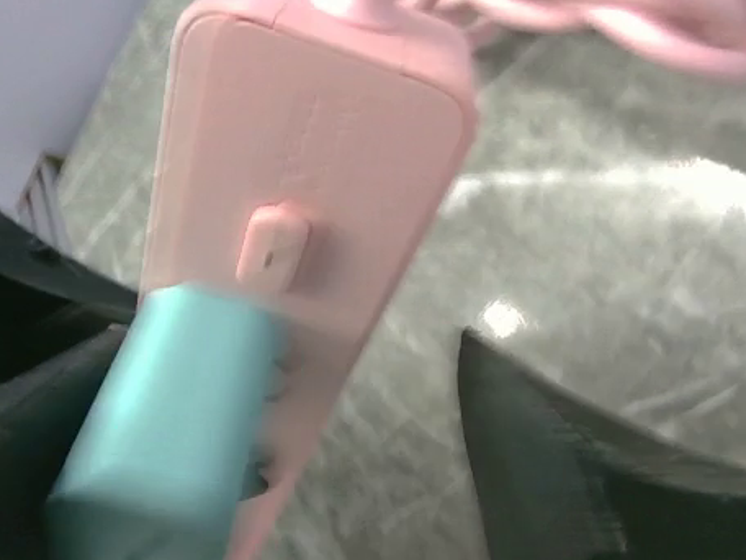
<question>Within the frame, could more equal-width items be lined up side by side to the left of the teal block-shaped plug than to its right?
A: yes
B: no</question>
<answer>B</answer>
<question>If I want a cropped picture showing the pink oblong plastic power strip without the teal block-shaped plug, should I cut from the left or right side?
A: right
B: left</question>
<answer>B</answer>
